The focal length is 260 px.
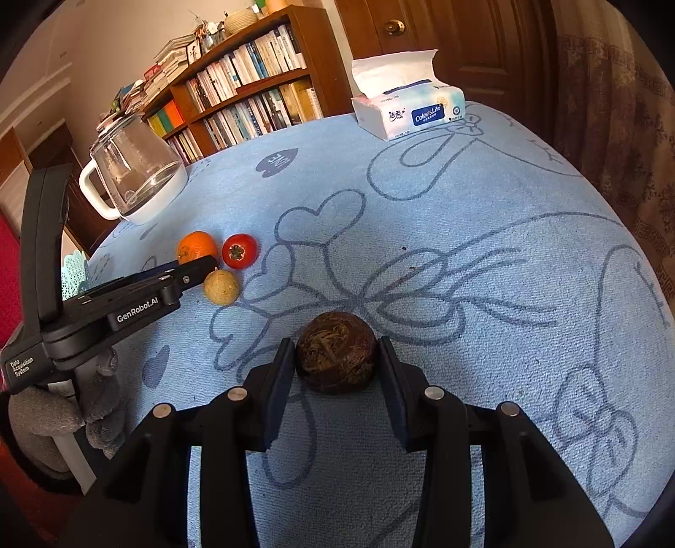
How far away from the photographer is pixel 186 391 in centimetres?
13.7

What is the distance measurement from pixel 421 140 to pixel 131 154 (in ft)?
1.42

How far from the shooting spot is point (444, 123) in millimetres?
267

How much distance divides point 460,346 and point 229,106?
1337 mm

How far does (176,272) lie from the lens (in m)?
0.15

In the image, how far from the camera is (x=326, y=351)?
109mm

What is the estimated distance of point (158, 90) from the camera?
0.90 meters

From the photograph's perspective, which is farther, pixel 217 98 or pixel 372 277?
pixel 217 98

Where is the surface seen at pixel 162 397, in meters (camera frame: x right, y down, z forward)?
(-0.121, 0.084, 0.137)

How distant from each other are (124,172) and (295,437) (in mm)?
453

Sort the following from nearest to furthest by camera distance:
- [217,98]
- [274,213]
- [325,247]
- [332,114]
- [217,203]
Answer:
[325,247] < [274,213] < [217,203] < [332,114] < [217,98]

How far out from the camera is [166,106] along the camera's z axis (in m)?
1.09

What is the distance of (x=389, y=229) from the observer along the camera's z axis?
176mm

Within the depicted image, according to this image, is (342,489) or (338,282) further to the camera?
(338,282)

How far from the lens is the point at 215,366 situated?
14.5 cm

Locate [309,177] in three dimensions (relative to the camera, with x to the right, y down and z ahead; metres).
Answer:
(-0.027, -0.104, 0.255)

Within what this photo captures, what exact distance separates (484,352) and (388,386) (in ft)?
0.19

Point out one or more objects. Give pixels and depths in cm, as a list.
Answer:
- rough brown fruit (336, 352): 10.8 cm
